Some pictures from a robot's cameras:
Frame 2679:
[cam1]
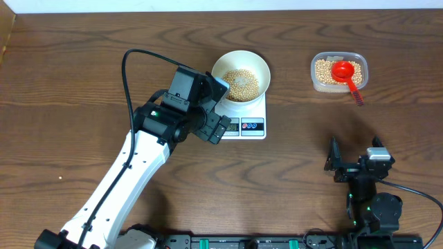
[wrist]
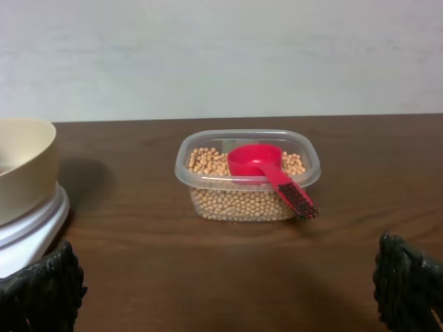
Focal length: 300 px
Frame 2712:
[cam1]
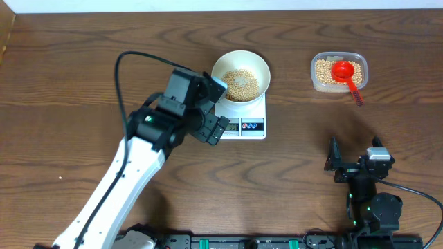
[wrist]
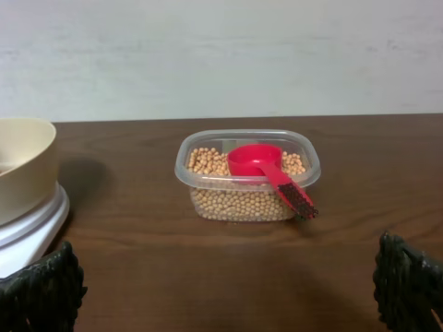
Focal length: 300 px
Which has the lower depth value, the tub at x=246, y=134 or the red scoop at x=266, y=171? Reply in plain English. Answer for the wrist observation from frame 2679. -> the red scoop
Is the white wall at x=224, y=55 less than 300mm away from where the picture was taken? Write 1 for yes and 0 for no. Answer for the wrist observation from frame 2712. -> 0
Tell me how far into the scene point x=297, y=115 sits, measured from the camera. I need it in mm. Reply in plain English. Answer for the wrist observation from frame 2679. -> It's 624mm away.
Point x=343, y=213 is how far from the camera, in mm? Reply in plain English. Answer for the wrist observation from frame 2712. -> I'd say 362mm.
